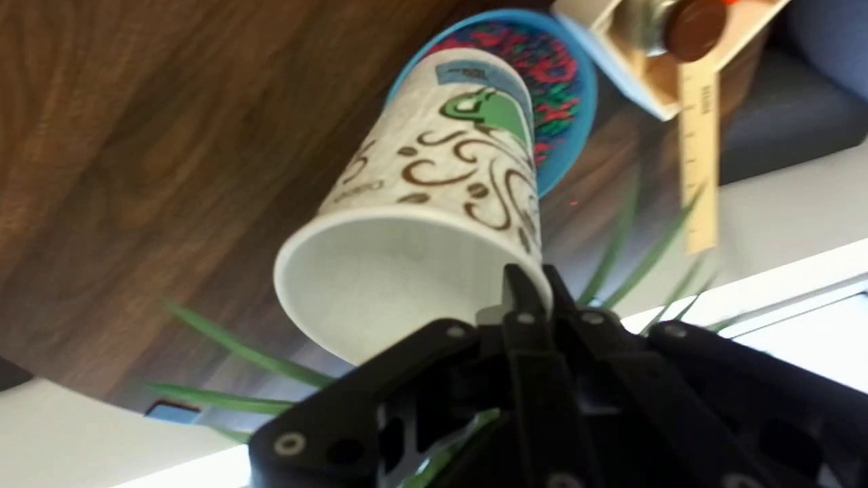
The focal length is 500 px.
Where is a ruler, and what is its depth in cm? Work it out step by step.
Position in the image: (697, 73)
Edge pixels: (680, 155), (719, 154)
Size in the image = √((719 − 680)² + (155 − 154)²) = 39 px
Physical size ≈ 3.3 cm
Distance from the camera = focal length × physical size ÷ size in the image = 500 × 3.3 ÷ 39 = 42.3 cm
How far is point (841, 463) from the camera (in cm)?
8.9
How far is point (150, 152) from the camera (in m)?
0.37
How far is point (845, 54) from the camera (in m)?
1.23
